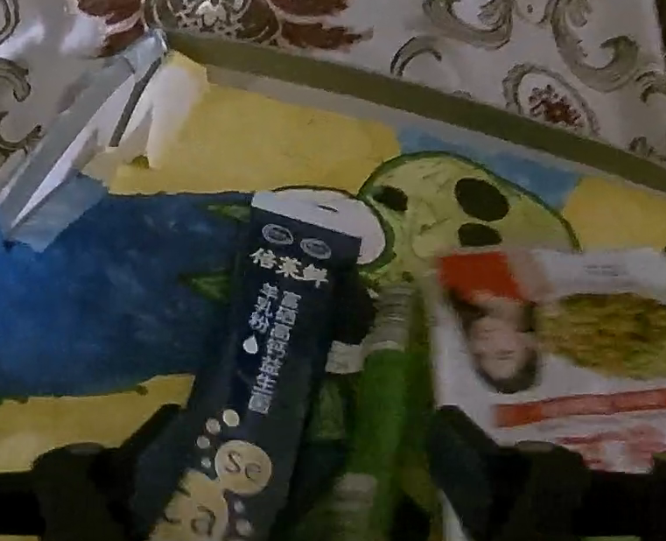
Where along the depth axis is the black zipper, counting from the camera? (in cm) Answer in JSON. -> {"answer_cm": null}
I need to know: is pixel column 340, row 510 over 10 centimeters from the camera? Answer in JSON. -> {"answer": true}
Tell me the distance from the viewpoint to the green stick pack. (in cm) Answer in JSON. -> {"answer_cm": 19.3}
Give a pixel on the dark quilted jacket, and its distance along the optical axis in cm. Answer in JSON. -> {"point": null, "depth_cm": null}
What's the distance from my viewpoint to pixel column 49, row 102? (in cm) Answer in JSON. -> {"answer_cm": 27.8}
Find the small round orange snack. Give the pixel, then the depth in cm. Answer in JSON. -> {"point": null, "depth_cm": null}
What distance is there between pixel column 550, row 260 and the dark navy sachet at column 269, row 347? (in cm) Answer in JSON. -> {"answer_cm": 10.7}
